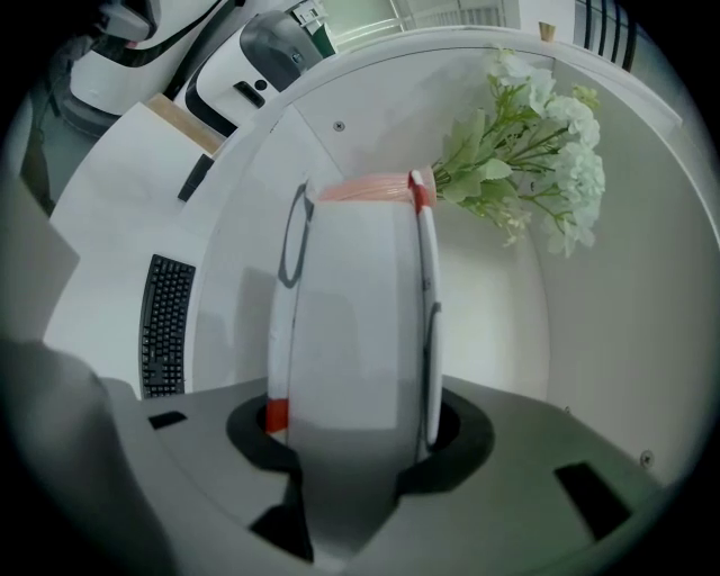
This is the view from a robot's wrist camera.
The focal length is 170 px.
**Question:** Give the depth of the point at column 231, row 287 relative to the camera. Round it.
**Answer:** It's roughly 4 inches from the lens.

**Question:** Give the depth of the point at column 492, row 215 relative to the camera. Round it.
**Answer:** It's roughly 5 inches from the lens.

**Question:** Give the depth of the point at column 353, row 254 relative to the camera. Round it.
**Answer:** It's roughly 3 inches from the lens.

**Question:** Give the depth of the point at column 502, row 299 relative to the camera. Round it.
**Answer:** It's roughly 8 inches from the lens.

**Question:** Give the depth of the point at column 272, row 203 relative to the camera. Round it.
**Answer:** It's roughly 5 inches from the lens.

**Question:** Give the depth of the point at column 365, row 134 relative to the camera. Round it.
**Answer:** It's roughly 7 inches from the lens.

